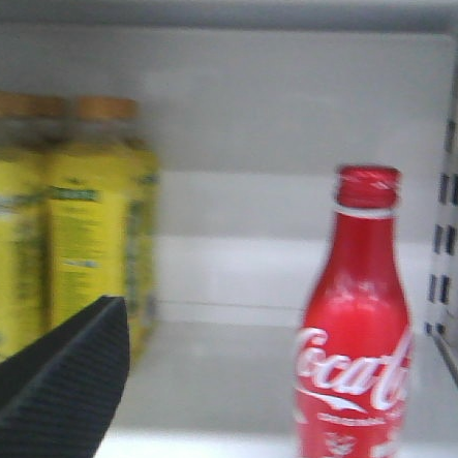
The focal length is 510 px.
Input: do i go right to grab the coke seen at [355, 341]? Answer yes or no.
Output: yes
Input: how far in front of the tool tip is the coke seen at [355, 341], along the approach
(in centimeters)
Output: 8.1 centimeters
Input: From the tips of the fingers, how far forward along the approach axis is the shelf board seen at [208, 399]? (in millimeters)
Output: 194 millimeters
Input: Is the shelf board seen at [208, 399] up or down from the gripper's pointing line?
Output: down
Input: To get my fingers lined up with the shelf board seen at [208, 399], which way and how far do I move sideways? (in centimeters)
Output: 6.5 centimeters left
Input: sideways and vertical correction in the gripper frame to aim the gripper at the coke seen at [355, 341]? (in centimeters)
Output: 2.4 centimeters right and 6.1 centimeters down
